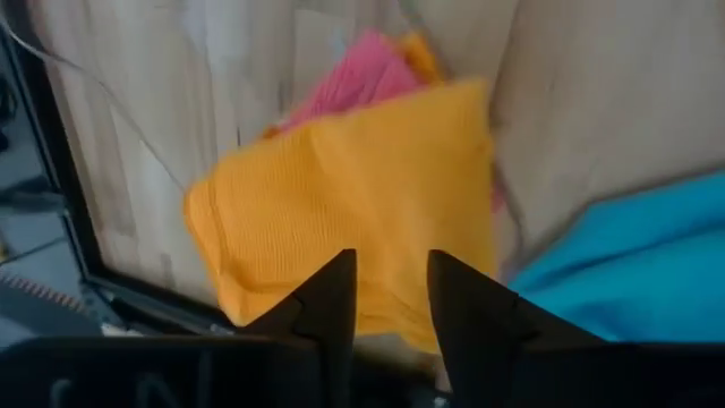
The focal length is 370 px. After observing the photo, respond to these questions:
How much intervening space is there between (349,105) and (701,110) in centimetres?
19.2

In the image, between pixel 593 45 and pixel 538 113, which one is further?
pixel 538 113

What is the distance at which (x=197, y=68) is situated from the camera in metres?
0.279

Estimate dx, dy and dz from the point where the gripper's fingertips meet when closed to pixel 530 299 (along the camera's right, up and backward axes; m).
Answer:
(0.108, -0.047, -0.152)

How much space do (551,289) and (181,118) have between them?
12.40 inches

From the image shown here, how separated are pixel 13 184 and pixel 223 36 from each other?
1.024ft

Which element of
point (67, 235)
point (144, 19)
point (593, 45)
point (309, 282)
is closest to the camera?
point (309, 282)

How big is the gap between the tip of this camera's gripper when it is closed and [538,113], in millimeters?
167

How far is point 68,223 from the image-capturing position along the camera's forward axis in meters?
0.390

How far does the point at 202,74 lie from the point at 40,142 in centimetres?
20.3

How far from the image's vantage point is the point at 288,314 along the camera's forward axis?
0.067 meters

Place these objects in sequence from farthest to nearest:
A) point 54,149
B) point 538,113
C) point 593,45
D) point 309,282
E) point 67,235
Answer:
1. point 67,235
2. point 54,149
3. point 538,113
4. point 593,45
5. point 309,282

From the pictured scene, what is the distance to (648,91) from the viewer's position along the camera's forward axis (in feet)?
0.660

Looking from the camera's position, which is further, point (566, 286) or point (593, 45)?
point (566, 286)

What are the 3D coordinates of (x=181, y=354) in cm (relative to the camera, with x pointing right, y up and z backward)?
(-1.7, -1.4, -3.4)

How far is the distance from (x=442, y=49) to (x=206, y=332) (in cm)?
37.2

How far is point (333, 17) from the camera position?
0.233 meters

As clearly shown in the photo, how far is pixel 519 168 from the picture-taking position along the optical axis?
0.241 meters

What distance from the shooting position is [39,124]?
338 millimetres

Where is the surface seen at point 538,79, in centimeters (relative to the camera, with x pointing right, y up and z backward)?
(10.2, 7.5, -21.5)

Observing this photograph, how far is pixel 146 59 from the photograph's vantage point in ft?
0.948

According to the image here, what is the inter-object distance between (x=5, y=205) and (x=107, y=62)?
20.0cm

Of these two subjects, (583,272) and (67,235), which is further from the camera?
(67,235)

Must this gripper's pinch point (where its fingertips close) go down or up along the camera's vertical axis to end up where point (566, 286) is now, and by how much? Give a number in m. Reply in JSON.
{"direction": "down", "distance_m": 0.034}

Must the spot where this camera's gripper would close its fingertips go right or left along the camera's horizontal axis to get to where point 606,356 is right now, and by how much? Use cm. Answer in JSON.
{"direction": "right", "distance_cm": 1.6}

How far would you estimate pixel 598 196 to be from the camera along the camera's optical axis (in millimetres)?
233

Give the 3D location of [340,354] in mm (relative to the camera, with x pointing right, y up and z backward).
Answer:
(-5, -31, -76)
